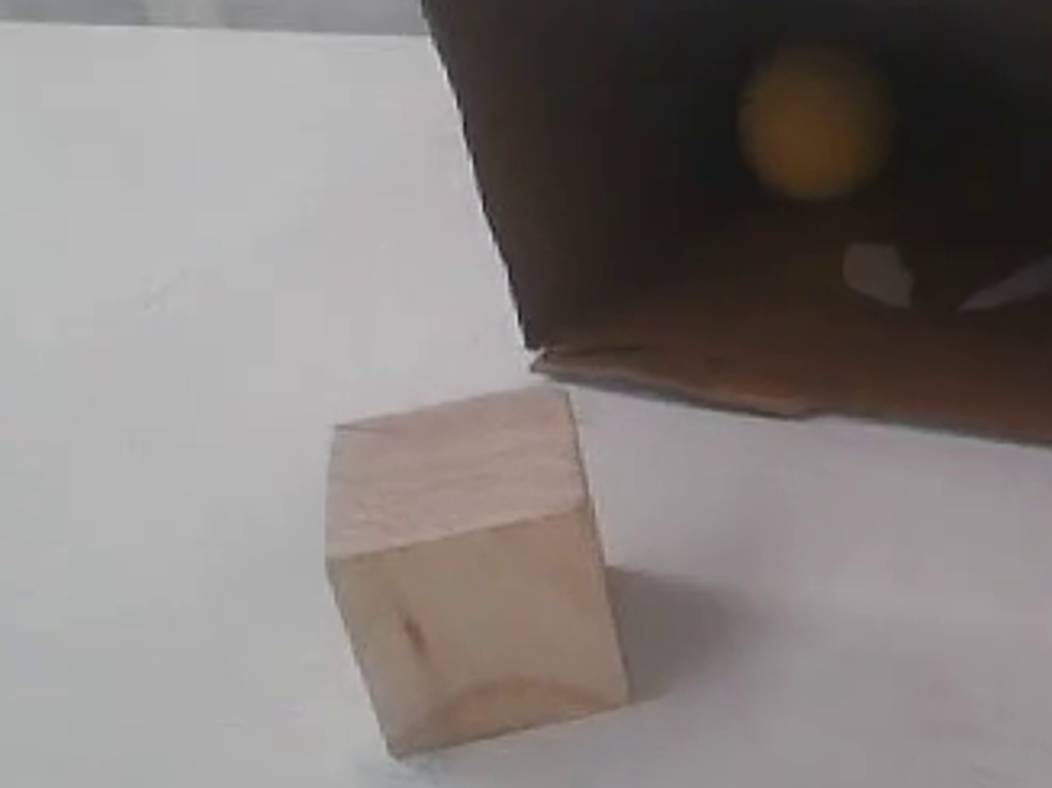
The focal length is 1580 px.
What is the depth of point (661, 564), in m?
0.439
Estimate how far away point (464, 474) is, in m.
0.376
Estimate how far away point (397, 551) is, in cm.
35.6
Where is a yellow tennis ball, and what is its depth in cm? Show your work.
Location: (818, 114)
Opposite edges: (817, 46), (817, 201)
Size in the image = 201 - 46 = 155 px
Physical size ~ 5.5 cm
Distance from the camera = focal length * physical size / size in the image = 1580 * 5.5 / 155 = 56.1 cm
